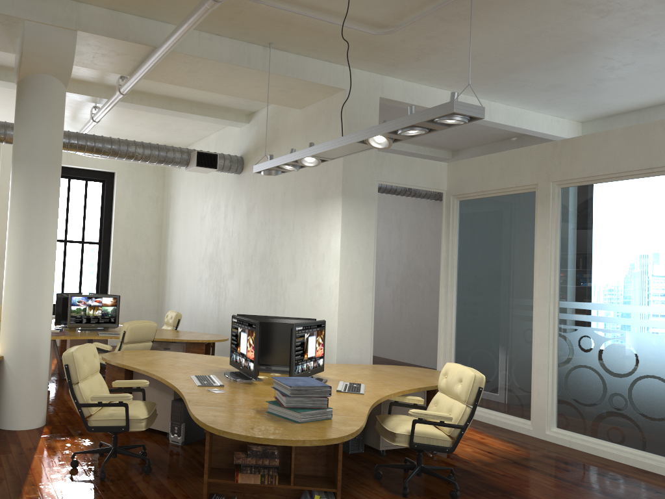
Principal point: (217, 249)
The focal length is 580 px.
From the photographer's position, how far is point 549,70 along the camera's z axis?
23.6ft

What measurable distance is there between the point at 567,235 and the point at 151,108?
6036 mm

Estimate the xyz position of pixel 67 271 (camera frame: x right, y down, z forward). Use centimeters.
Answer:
(-535, 80, 2061)

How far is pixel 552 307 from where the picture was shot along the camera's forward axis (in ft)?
21.5

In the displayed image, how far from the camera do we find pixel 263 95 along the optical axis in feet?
25.6

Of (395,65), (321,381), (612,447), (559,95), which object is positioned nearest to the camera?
(321,381)

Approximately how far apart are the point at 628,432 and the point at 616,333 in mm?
985

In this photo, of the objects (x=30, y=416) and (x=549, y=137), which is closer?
(x=30, y=416)

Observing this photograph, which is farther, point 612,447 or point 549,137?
point 549,137

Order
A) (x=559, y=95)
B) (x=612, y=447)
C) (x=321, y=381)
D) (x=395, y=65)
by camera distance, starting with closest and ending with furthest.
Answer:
1. (x=321, y=381)
2. (x=612, y=447)
3. (x=395, y=65)
4. (x=559, y=95)

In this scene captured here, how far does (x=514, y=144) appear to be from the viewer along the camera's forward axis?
411 inches

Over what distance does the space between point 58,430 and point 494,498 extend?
13.4 ft

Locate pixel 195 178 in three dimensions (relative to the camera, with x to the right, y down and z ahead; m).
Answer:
(-0.45, -1.46, 11.85)

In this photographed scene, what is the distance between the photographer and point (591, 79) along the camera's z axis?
7436 millimetres

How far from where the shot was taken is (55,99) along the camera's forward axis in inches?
242

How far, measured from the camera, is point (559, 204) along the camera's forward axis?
6.60 metres

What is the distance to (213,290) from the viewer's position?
422 inches

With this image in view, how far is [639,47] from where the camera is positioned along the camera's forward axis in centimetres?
640

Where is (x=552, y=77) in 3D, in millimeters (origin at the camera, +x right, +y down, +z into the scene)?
(4324, -2218, 7436)

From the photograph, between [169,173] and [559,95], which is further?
[169,173]

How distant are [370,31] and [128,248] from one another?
8.25m

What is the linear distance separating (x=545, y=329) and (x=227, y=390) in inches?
163

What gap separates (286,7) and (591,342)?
480 cm
